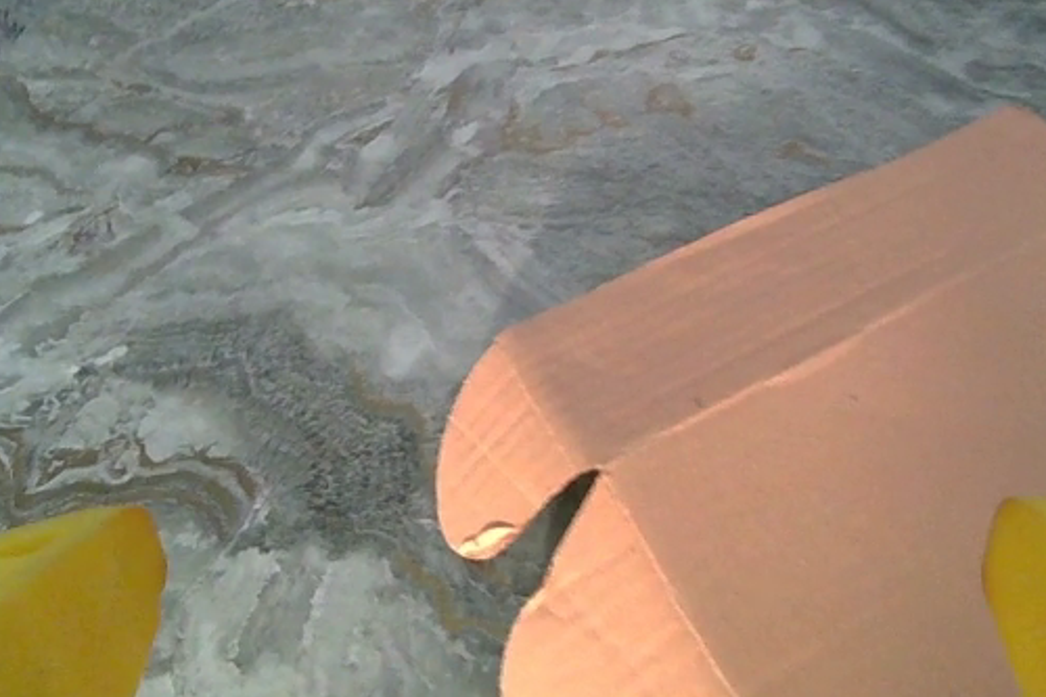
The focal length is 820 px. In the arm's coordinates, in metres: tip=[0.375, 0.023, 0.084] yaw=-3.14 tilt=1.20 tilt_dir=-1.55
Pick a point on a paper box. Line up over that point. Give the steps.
Paper box: pixel (808, 402)
Spot straight below the gripper: (583, 689)
Error right in the image: about 0.043 m
Error up in the image: about 0.047 m
Image right, in the arm's axes = (cos(yaw), sin(yaw)) = (cos(-3.14), sin(-3.14)) = (-1.000, -0.002)
Image up, in the arm's axes = (-sin(yaw), cos(yaw)) = (0.002, -1.000)
Move = error right * image right + error up * image up = 0.043 * (-1.000, -0.002) + 0.047 * (0.002, -1.000) = (-0.043, -0.047) m
New position = tip + move = (0.375, 0.023) + (-0.043, -0.047) = (0.332, -0.024) m
Distance to move = sqrt((-0.043)^2 + (-0.047)^2) = 0.064 m
Lined up before moving (within 0.02 m)? 0.064 >= 0.02, so no
